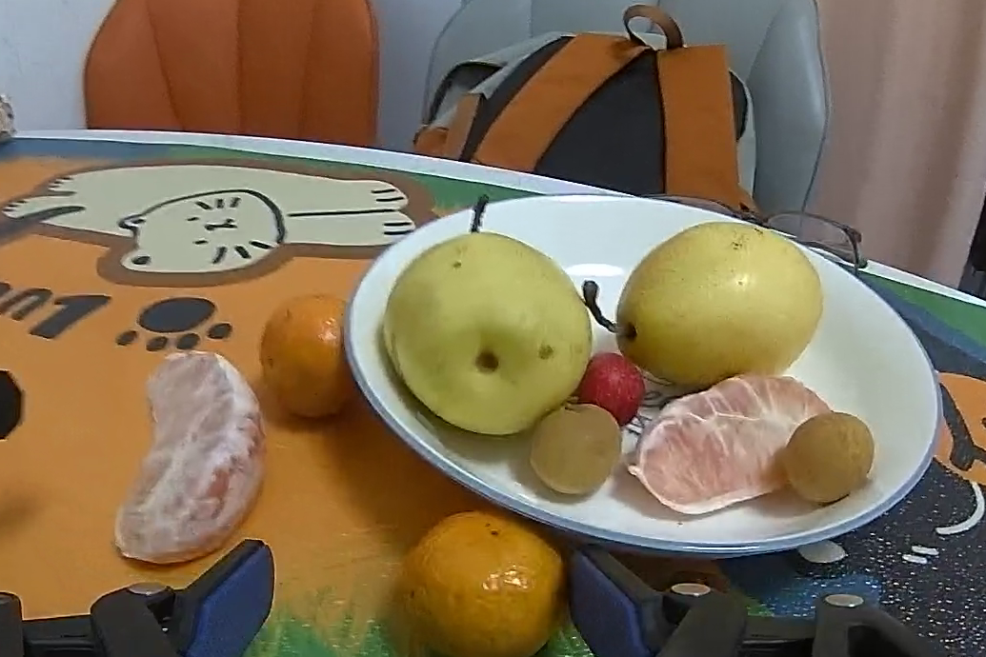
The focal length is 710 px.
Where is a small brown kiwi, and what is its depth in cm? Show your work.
Location: (574, 446)
Edge pixels: (572, 495), (579, 404)
Size in the image = √((579 − 572)² + (495 − 404)²) = 91 px
True size ≈ 2.6 cm
Distance = focal length × true size ÷ size in the image = 710 × 2.6 ÷ 91 = 20.3 cm
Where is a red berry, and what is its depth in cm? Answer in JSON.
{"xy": [612, 381], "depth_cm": 21.5}
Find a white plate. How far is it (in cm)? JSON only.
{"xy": [871, 368], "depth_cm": 21.9}
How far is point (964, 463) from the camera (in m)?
0.22
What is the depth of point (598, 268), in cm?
29.9
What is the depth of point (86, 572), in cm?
19.4
